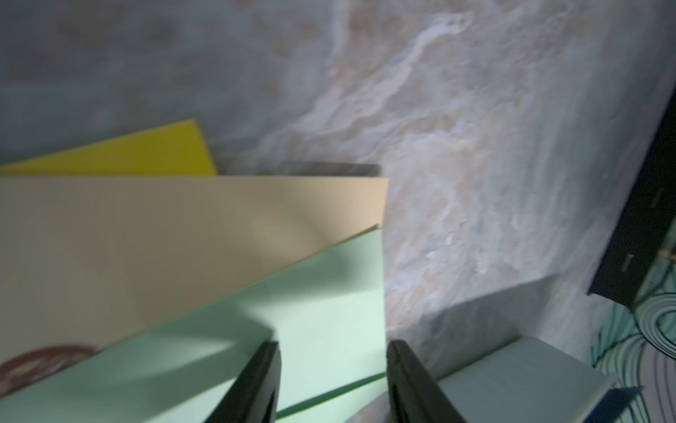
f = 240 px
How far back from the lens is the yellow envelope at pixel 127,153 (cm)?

The depth is 6.4 cm.

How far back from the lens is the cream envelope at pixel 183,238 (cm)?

The depth is 7.6 cm.

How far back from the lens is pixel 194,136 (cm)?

The depth is 6.9 cm.

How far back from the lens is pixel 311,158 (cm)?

The depth is 8.9 cm.

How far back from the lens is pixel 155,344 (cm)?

The depth is 8.0 cm.

